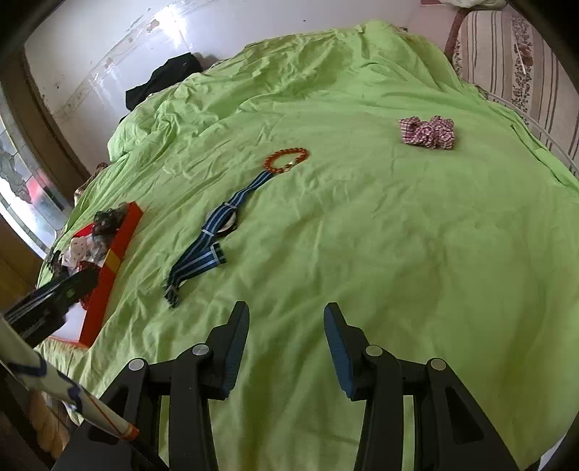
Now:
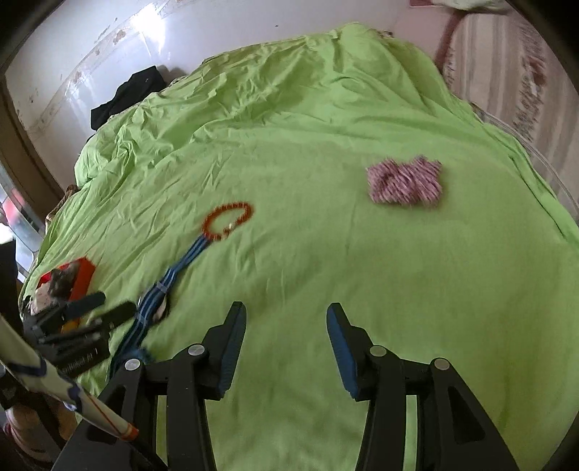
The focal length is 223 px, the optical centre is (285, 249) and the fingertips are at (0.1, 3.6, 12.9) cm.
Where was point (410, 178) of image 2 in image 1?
[432, 127]
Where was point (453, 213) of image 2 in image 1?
[467, 153]
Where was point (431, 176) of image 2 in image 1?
[447, 128]
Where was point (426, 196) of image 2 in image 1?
[444, 138]
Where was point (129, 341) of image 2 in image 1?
[192, 253]
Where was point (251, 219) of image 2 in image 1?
[309, 157]
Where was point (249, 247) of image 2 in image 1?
[312, 173]
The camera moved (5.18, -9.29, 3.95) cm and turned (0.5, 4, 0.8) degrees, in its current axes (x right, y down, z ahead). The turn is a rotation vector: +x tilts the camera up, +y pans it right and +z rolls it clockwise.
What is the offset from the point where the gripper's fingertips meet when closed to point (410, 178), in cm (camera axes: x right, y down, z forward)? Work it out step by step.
Match in image 1: (432, 127)
Lens distortion: too large to triangulate
Depth ≈ 19.5 cm
Right of the camera ≈ 12.9 cm
Down from the camera ≈ -7.4 cm
Offset = (right, down, depth) - fingertips = (12.9, -7.4, 19.5) - (0.1, 3.6, 12.9) = (12.8, -11.0, 6.6) cm
Would closing now pinch that exact spot? no
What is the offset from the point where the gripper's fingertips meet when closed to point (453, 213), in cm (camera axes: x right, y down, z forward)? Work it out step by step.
Match in image 1: (467, 153)
Lens distortion: too large to triangulate
Depth ≈ 18.0 cm
Right of the camera ≈ 17.5 cm
Down from the camera ≈ -3.7 cm
Offset = (right, down, depth) - fingertips = (17.5, -3.7, 18.0) - (0.1, 3.6, 12.9) = (17.4, -7.3, 5.1) cm
Would closing now pinch that exact spot? no
